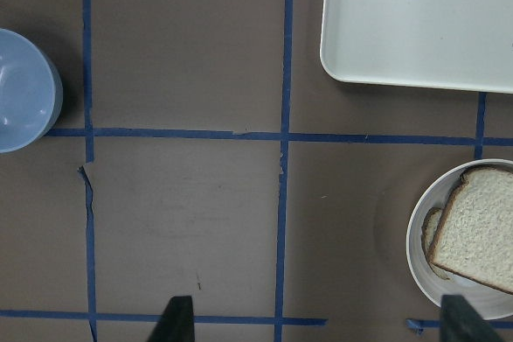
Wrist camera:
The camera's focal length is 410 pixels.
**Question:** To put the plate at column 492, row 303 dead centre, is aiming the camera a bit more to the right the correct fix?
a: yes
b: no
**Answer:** a: yes

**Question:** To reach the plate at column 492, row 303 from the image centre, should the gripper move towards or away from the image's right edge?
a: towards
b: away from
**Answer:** a: towards

